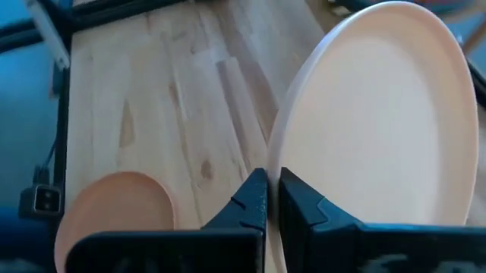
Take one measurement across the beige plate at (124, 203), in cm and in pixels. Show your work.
True span ≈ 17.7 cm
Edge pixels: (57, 234), (166, 192)
Apparent span = sqrt((166 - 57)^2 + (234 - 192)^2) = 117 px
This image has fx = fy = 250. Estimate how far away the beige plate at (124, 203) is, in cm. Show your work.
Depth = focal length * true span / apparent span = 250 * 17.7 / 117 = 37.8 cm
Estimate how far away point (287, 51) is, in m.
0.51
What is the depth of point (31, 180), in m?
0.43
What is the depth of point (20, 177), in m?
0.44
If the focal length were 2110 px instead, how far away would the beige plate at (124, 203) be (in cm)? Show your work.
Depth = focal length * true span / apparent span = 2110 * 17.7 / 117 = 319.2 cm
